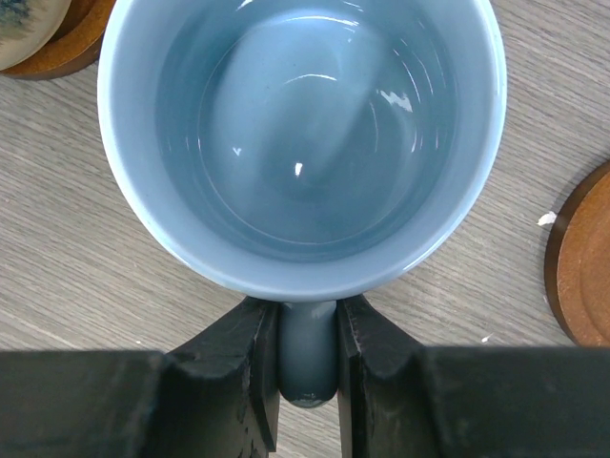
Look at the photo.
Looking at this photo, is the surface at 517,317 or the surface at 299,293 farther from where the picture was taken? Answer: surface at 517,317
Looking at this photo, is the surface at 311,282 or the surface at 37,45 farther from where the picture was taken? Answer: surface at 37,45
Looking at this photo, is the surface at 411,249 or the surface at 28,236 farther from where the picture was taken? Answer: surface at 28,236
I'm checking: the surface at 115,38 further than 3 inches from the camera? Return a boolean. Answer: true
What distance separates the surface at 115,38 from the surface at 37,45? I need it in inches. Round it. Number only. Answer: 3
